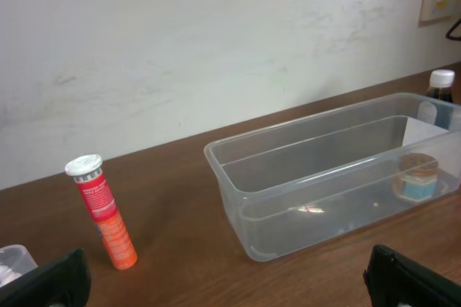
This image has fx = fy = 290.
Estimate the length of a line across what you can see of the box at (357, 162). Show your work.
Real size: about 15.7 cm
Endpoints: (339, 108), (376, 220)
Apparent size = sqrt((376 - 339)^2 + (220 - 108)^2) = 118 px
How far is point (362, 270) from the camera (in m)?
0.288
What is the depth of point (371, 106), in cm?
41.2
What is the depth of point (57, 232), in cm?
41.6
